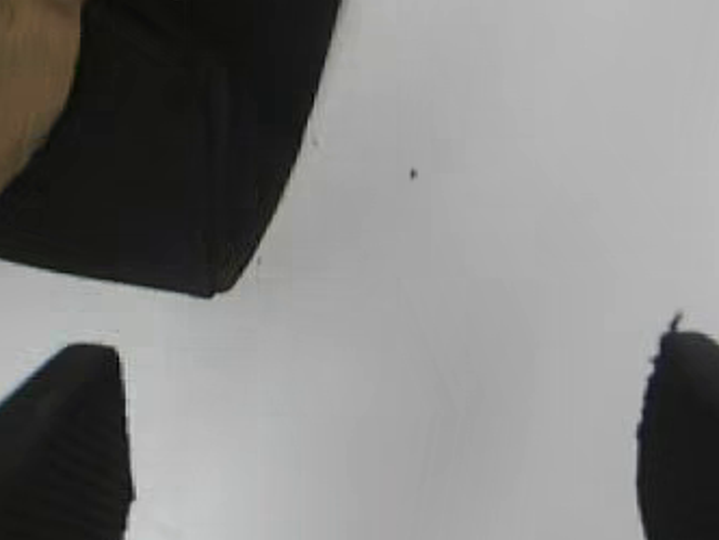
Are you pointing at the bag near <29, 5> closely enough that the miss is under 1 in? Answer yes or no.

No.

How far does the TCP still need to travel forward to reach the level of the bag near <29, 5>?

Roughly 152 mm.

